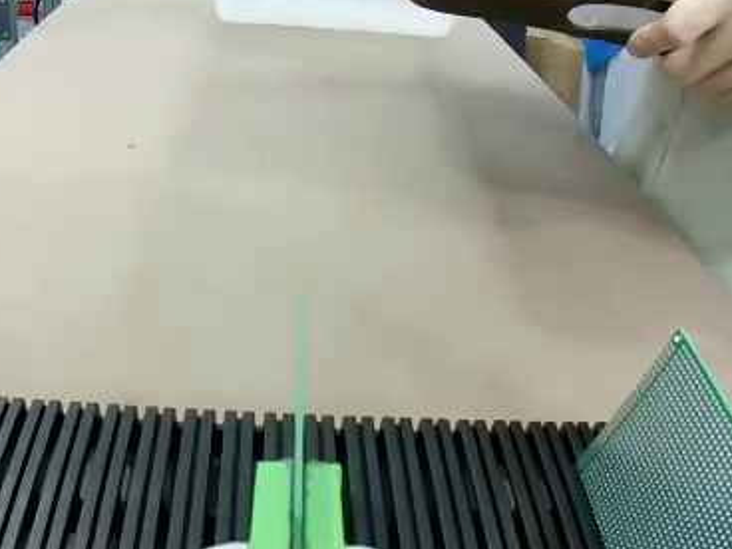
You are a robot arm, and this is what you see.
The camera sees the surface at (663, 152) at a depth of 57.1cm.
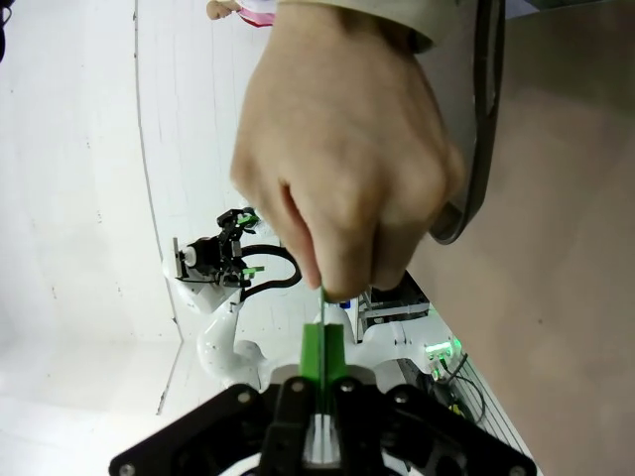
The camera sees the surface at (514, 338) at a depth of 47.7cm.
